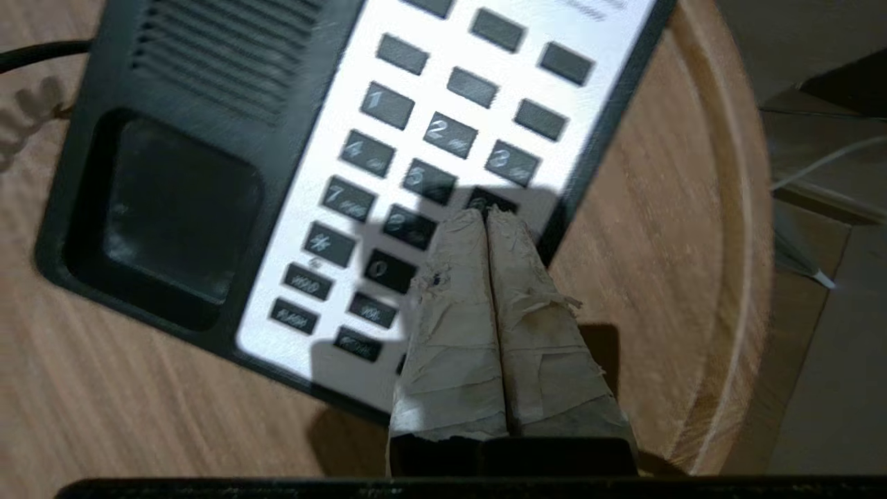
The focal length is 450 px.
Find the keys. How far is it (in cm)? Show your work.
Location: (415, 177)
Edges: (407, 172), (451, 192)
Size in the image = sqrt((451 - 407)^2 + (192 - 172)^2) = 48 px
True size: about 1.4 cm
Depth = focal length * true size / size in the image = 450 * 1.4 / 48 = 13.1 cm
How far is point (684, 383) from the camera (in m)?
0.178
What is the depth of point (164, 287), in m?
0.148
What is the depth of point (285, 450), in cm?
17.8
